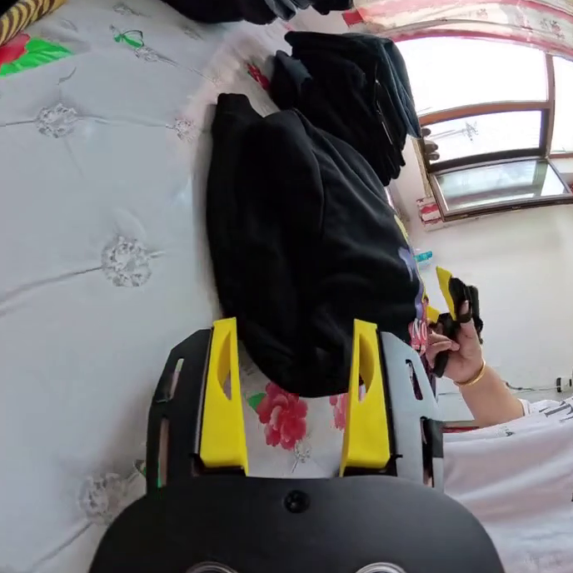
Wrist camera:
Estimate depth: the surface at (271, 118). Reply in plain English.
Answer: From where the picture was taken, the surface at (271, 118) is about 180 mm away.
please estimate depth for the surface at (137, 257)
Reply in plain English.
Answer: In this image, the depth of the surface at (137, 257) is roughly 119 mm.
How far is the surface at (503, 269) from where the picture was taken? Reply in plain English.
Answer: In this image, the depth of the surface at (503, 269) is roughly 1443 mm.
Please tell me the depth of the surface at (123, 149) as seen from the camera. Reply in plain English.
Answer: From where the picture was taken, the surface at (123, 149) is about 119 mm away.
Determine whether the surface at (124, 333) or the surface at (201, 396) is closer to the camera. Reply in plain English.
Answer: Between the surface at (201, 396) and the surface at (124, 333), the nearer to the camera turns out to be the surface at (201, 396).
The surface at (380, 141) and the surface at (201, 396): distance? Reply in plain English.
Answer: The Euclidean distance from the surface at (380, 141) to the surface at (201, 396) measures 530 mm.
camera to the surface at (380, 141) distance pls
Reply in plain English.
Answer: The surface at (380, 141) is at a depth of 415 mm.
